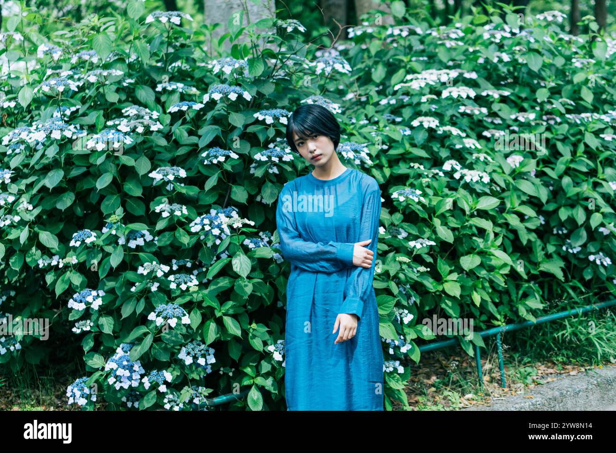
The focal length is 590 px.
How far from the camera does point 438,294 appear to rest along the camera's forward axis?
4.06 m

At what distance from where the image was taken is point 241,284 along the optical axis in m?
3.31

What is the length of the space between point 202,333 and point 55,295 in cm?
158

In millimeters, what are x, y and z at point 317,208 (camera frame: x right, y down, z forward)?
(49, -91, 2953)

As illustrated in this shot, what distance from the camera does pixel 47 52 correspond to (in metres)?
4.09

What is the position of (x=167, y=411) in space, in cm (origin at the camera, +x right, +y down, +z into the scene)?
(-78, 103, 327)

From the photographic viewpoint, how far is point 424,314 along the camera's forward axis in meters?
4.28

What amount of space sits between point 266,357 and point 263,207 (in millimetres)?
950

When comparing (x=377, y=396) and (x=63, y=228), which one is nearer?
(x=377, y=396)

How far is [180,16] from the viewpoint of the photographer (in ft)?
13.1

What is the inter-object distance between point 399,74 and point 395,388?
8.98ft

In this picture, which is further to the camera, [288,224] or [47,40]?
[47,40]

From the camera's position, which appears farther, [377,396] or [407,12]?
[407,12]

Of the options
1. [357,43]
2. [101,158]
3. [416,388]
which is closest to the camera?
[101,158]

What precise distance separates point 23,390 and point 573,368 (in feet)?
13.1

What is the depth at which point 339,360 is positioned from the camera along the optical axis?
289 cm

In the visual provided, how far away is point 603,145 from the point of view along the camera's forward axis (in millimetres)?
5176

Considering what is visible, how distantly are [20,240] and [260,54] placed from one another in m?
1.89

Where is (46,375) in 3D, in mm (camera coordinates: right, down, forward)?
(-1891, 1076, 4266)

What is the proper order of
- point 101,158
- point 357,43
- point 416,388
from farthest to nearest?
point 357,43 > point 416,388 > point 101,158

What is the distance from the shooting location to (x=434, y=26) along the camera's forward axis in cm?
580

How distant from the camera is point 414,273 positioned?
12.5ft

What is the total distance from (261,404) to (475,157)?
2.44 meters
